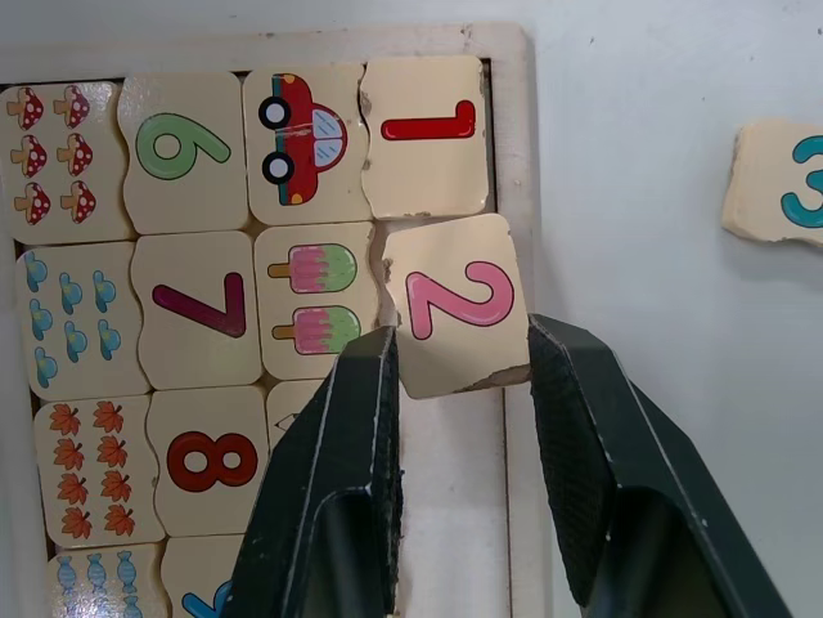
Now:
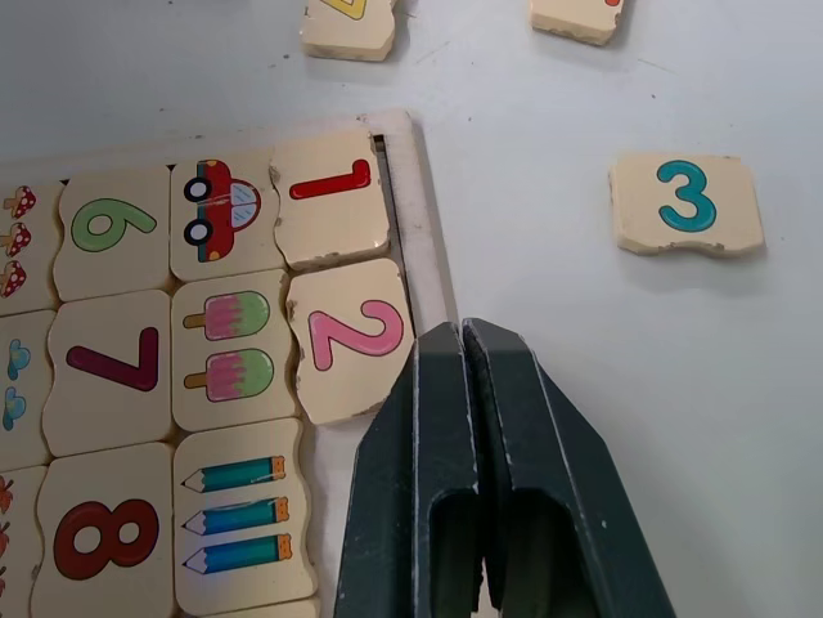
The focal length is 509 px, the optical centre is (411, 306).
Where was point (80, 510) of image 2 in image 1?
[186, 437]
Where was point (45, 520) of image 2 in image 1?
[156, 442]
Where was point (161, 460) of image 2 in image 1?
[254, 402]
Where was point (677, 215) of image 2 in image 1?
[799, 206]
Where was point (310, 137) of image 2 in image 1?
[403, 50]
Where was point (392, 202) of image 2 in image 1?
[492, 150]
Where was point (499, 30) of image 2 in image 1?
out of view
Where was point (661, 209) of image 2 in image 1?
[784, 196]
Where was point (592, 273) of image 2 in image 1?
[688, 257]
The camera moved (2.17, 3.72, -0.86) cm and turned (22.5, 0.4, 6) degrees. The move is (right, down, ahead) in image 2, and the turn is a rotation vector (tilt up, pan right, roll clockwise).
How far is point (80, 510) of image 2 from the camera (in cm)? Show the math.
In image 1: (186, 437)
Lens distortion: small
With the camera's turn undone = (186, 437) rotated by (-22.5, -0.4, -6) degrees = (161, 721)
Disparity in y = 721 - 510 = 211 px
Pixels from centre = 721 - 306 = 415 px
Depth = (focal length * move down - pixels from centre * move ahead) / disparity = (509 * 3.72 - 415 * (-0.86)) / 211 = (1893.48 - (-356.9)) / 211 = 2250.38 / 211 = 10.7 cm
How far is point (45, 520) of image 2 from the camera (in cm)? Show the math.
In image 1: (156, 442)
Lens distortion: small
With the camera's turn undone = (156, 442) rotated by (-22.5, -0.4, -6) degrees = (123, 733)
Disparity in y = 733 - 520 = 213 px
Pixels from centre = 733 - 306 = 427 px
Depth = (focal length * move down - pixels from centre * move ahead) / disparity = (509 * 3.72 - 427 * (-0.86)) / 213 = (1893.48 - (-367.22)) / 213 = 2260.7 / 213 = 10.6 cm
